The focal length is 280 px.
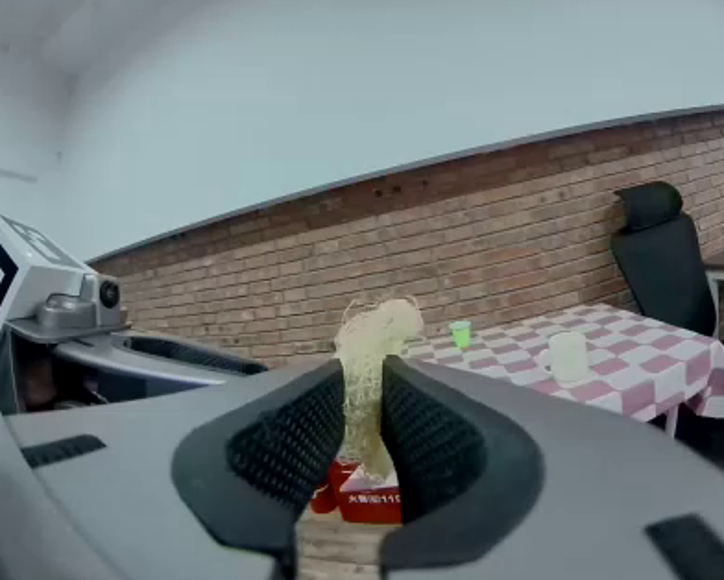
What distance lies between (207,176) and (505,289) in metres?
1.392

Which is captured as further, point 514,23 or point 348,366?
point 514,23

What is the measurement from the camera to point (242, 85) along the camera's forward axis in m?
0.992

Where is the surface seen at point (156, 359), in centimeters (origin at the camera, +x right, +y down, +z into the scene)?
(-10.4, 4.0, 12.7)

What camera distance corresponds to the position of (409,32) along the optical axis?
0.814m

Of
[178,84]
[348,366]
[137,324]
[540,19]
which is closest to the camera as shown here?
[348,366]

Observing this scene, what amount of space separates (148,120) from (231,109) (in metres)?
0.618

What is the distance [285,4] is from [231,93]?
0.526 m

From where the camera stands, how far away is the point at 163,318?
1.508m

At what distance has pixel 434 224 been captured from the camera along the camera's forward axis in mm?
1093

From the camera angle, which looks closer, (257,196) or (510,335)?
(510,335)

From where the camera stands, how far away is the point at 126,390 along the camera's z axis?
0.107 metres

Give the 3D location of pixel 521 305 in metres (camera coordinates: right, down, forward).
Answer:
(0.641, 0.084, 1.061)

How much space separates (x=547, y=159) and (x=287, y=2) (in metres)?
1.426

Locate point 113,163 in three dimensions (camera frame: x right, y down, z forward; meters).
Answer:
(-1.534, -0.680, 1.246)

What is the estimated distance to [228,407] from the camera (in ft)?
0.242

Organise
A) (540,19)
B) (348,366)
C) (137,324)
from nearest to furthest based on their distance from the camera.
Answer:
1. (348,366)
2. (540,19)
3. (137,324)

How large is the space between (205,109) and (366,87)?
0.803 meters

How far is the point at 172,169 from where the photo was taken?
1.152 metres

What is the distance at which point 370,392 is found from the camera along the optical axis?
119mm

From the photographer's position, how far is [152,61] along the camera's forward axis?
1.066 metres

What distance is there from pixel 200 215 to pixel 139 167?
1.890ft

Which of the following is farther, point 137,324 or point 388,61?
point 137,324
